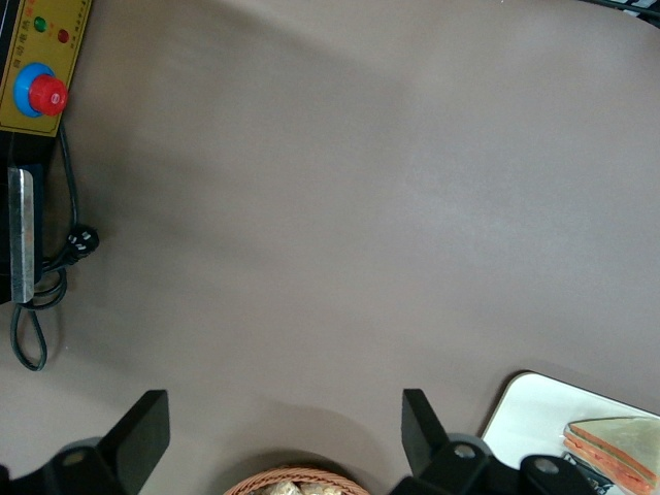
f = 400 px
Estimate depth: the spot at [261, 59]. I'd say 18.6in.
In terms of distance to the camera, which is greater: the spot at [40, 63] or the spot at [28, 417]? That would be the spot at [28, 417].
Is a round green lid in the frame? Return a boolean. false
